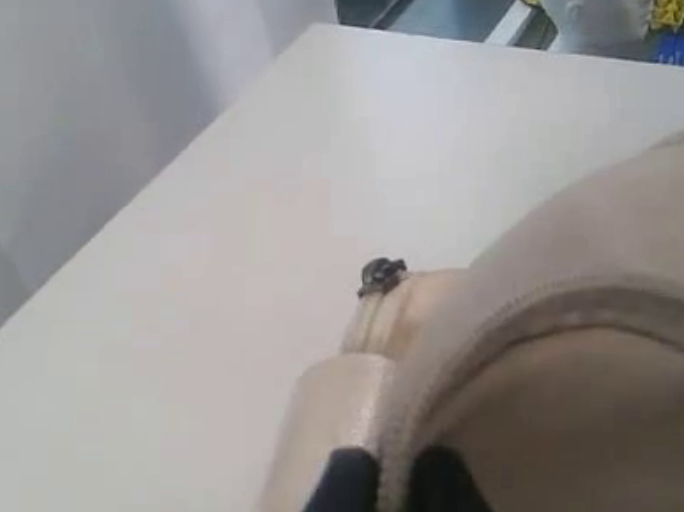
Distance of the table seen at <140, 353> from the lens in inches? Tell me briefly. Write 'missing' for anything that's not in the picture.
Roughly 19.1 in from the viewpoint.
